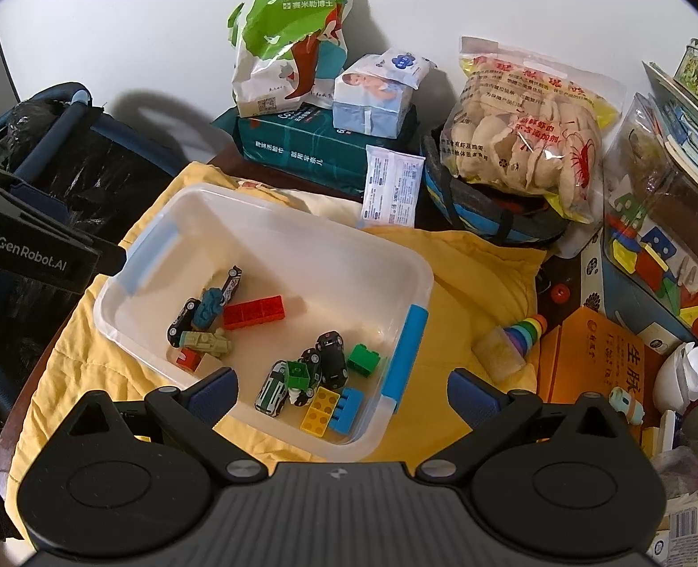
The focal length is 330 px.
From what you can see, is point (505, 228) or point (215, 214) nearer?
point (215, 214)

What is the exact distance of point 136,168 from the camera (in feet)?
2.55

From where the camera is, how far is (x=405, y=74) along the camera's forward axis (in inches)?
16.18

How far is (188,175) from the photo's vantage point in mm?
508

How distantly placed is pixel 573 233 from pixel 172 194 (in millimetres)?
669

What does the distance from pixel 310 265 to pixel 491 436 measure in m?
0.30

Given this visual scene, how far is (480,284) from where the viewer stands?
16.32 inches

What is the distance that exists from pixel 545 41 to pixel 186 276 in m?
0.62

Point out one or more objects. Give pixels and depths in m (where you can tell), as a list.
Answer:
- rainbow stacking toy [526, 333]: 0.372 m
- toy box [651, 249]
- orange box [593, 355]: 0.300 m

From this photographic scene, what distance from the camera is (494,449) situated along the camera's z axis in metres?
0.06

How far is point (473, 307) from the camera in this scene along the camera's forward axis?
415mm

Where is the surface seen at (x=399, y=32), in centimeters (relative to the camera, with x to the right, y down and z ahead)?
(8.7, -43.2, 44.7)

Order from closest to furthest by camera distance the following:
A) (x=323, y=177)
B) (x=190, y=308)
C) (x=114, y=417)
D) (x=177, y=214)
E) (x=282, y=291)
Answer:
(x=114, y=417) → (x=177, y=214) → (x=190, y=308) → (x=282, y=291) → (x=323, y=177)

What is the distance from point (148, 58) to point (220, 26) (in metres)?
0.32

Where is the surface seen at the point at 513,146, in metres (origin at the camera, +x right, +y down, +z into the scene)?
(0.207, -0.174, 0.357)

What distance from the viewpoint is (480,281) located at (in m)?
0.41

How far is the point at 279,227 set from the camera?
31.9 centimetres

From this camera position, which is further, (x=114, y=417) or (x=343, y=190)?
(x=343, y=190)
